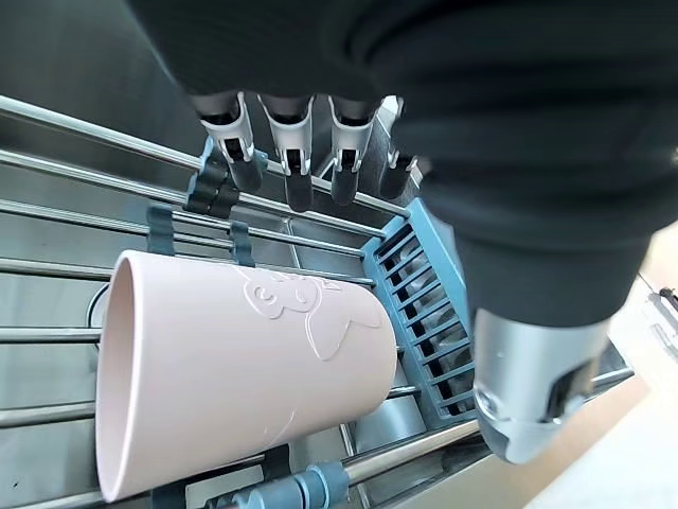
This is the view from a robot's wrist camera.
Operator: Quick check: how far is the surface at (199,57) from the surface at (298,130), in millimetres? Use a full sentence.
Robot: Measured in 3D, the distance from the surface at (199,57) to the surface at (298,130) is 83 millimetres.
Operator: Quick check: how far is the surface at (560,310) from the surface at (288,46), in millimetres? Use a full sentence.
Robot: Measured in 3D, the distance from the surface at (560,310) to the surface at (288,46) is 69 millimetres.
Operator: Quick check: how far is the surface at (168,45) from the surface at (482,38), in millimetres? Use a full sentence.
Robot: Measured in 3D, the distance from the surface at (168,45) to the surface at (482,38) is 59 millimetres.
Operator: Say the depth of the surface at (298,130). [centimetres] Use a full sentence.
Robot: Seen from the camera, the surface at (298,130) lies at a depth of 14.8 centimetres.
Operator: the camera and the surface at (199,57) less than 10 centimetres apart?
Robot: yes
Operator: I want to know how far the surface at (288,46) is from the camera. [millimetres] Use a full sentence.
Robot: From the lens, the surface at (288,46) is about 61 millimetres away.
